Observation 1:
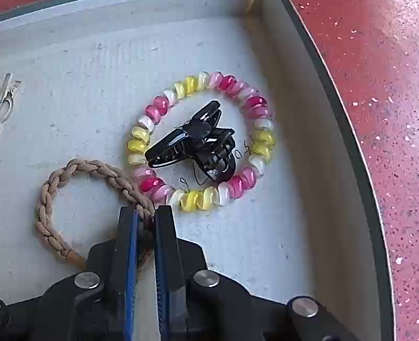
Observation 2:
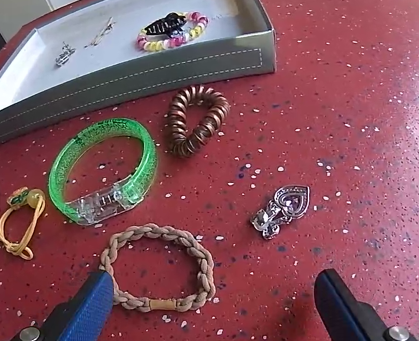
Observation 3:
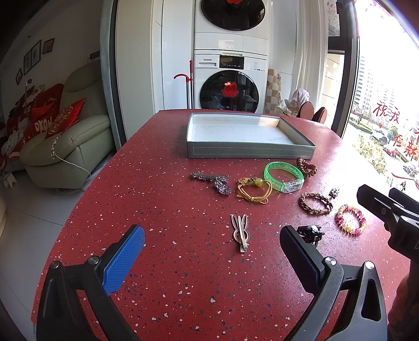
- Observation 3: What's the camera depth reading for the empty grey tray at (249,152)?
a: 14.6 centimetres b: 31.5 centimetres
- b
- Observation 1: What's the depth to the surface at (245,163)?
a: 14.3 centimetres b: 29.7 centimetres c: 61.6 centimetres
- a
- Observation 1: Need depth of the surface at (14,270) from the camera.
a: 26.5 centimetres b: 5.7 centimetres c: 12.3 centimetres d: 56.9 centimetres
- c
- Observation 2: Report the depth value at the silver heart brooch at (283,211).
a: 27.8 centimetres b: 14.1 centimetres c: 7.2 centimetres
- b
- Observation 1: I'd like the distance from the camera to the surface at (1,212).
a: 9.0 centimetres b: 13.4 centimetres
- b
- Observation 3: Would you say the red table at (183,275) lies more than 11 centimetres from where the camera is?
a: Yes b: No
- a
